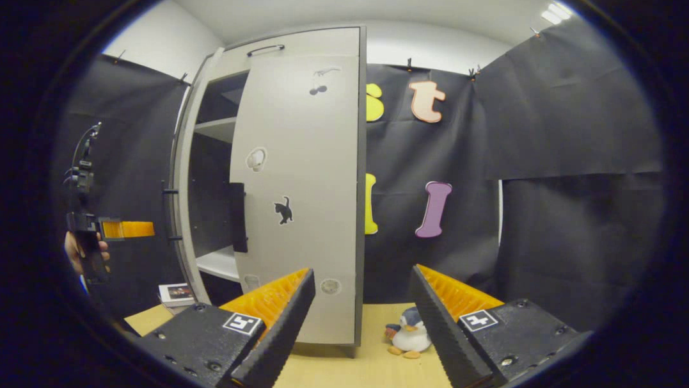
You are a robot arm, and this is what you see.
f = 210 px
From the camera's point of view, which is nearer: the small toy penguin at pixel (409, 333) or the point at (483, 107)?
The small toy penguin at pixel (409, 333).
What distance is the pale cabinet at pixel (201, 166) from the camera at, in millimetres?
Around 546 mm.
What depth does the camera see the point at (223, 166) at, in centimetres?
Around 66.3 cm.
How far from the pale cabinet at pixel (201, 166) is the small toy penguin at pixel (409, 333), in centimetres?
Around 92.7 cm.
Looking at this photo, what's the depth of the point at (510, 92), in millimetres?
Around 572 mm.
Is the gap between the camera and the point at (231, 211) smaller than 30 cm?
No.
